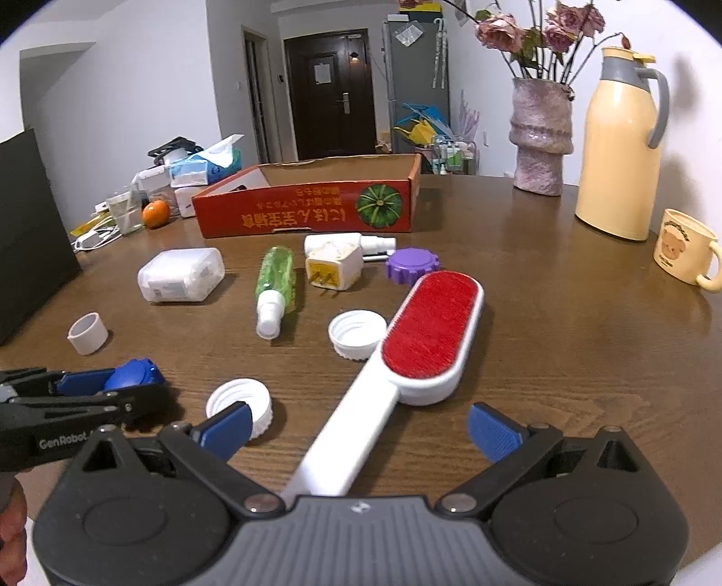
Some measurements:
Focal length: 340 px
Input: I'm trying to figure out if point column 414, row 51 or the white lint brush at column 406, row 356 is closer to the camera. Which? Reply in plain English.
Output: The white lint brush at column 406, row 356, by the look of it.
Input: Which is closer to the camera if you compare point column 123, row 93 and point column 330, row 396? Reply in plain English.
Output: Point column 330, row 396.
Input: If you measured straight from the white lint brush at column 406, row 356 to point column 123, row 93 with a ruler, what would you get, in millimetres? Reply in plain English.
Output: About 3602mm, straight-line.
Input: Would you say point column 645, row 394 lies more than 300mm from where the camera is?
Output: no
